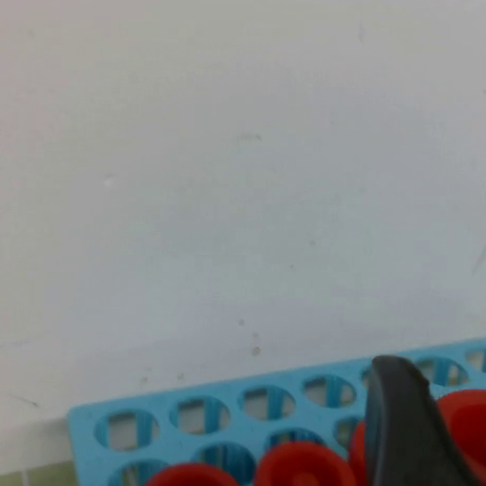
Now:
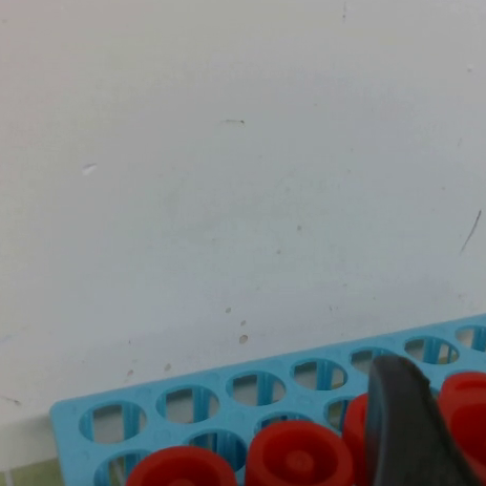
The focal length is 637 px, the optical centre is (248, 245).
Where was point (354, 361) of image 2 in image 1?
[363, 378]
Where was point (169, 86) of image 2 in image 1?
[192, 107]
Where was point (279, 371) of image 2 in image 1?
[290, 385]
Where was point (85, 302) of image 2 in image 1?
[104, 312]
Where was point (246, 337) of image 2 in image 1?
[258, 349]
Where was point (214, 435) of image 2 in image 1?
[224, 447]
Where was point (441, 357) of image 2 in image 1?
[450, 377]
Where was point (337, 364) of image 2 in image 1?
[346, 381]
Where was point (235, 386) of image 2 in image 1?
[246, 399]
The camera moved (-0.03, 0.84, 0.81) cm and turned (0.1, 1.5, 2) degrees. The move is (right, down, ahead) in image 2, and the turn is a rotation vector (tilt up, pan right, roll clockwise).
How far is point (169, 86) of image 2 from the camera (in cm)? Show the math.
In image 1: (192, 107)
Lens distortion: small
With the camera's turn undone = (192, 107) rotated by (-0.1, -1.5, -2) degrees = (170, 110)
Parallax in y = 110 - 86 = 24 px
Pixels from centre = 110 - 245 = -135 px
Depth = (focal length · move down - pixels from centre · move ahead) / parallax = (637 · 0.84 - (-135) · 0.81) / 24 = (535.08 - (-109.35)) / 24 = 644.43 / 24 = 26.9 cm
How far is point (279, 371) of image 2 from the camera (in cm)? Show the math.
In image 1: (290, 385)
Lens distortion: small
With the camera's turn undone = (290, 385) rotated by (-0.1, -1.5, -2) degrees = (278, 385)
Parallax in y = 385 - 371 = 14 px
Pixels from centre = 385 - 245 = 140 px
Depth = (focal length · move down - pixels from centre · move ahead) / parallax = (637 · 0.84 - 140 · 0.81) / 14 = (535.08 - 113.4) / 14 = 421.68 / 14 = 30.1 cm
